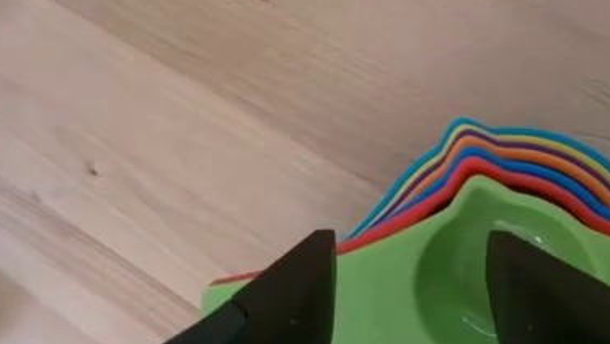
Checking the point at x=369, y=196 against the point at x=527, y=261, the farther from the camera turns out to be the point at x=369, y=196.
Checking the point at x=330, y=211 against the point at x=353, y=279, the farther from the camera turns out to be the point at x=330, y=211.
Checking the point at x=384, y=95 against the point at x=586, y=286, the farther from the camera turns out to be the point at x=384, y=95.
In this image, the depth of the point at x=322, y=74 is roughly 22.6 cm.
